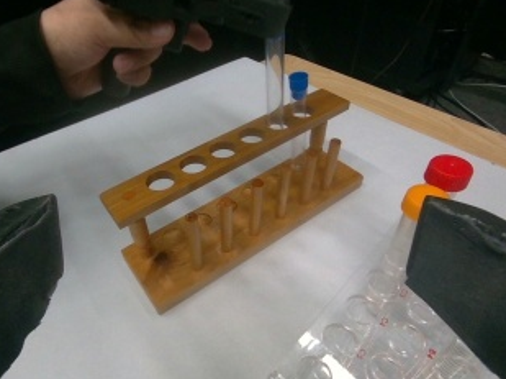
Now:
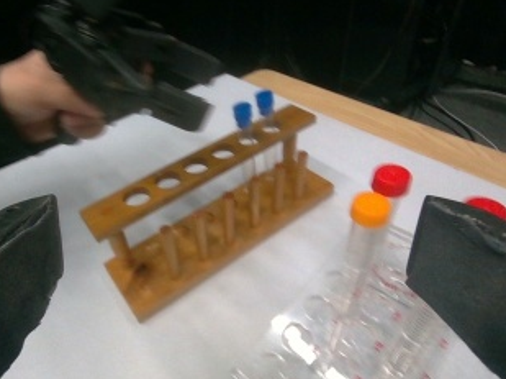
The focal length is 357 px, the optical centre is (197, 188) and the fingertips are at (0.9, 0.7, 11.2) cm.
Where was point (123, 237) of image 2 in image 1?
[144, 223]
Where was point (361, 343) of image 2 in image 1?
[407, 348]
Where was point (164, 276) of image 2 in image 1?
[186, 266]
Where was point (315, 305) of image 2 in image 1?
[354, 305]
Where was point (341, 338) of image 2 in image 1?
[386, 342]
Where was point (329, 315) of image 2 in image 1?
[371, 316]
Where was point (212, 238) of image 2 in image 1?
[236, 228]
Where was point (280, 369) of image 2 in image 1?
[315, 373]
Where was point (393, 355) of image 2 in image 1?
[441, 361]
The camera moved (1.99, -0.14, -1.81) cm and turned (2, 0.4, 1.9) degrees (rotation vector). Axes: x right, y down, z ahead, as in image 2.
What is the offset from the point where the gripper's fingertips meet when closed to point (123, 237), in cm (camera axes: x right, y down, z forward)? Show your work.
Match in image 1: (144, 223)
Lens distortion: small
With the camera's turn undone = (144, 223) rotated by (-2, -0.4, -1.9) degrees = (143, 237)
Disparity in x = 143 − 123 = 20 px
Pixels from centre = 143 − 197 = -54 px
Depth = (focal length × move right − pixels from centre × move ahead) / disparity = (357 × 1.99 − (-54) × (-1.81)) / 20 = (710.43 − 97.74) / 20 = 612.69 / 20 = 30.6 cm
Right of the camera = (x − centre x) × depth / focal length = (123 − 197) × 30.6 / 357 = -6.3 cm
Down from the camera = (y − centre y) × depth / focal length = (237 − 188) × 30.6 / 357 = 4.2 cm
From the fingertips = (right, down, depth) − fingertips = (-6.3, 4.2, 30.6) − (0.9, 0.7, 11.2) = (-7.2, 3.5, 19.4) cm
Between the fingers? no
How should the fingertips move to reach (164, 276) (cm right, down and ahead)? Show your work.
Match in image 1: (186, 266)
Lens distortion: small
With the camera's turn undone = (186, 266) rotated by (-2, -0.4, -1.9) degrees = (186, 280)
Disparity in x = 186 − 164 = 22 px
Pixels from centre = 186 − 197 = -11 px
Depth = (focal length × move right − pixels from centre × move ahead) / disparity = (357 × 1.99 − (-11) × (-1.81)) / 22 = (710.43 − 19.91) / 22 = 690.52 / 22 = 31.4 cm
Right of the camera = (x − centre x) × depth / focal length = (164 − 197) × 31.4 / 357 = -2.9 cm
Down from the camera = (y − centre y) × depth / focal length = (276 − 188) × 31.4 / 357 = 7.7 cm
From the fingertips = (right, down, depth) − fingertips = (-2.9, 7.7, 31.4) − (0.9, 0.7, 11.2) = (-3.8, 7.0, 20.2) cm
Between the fingers? no
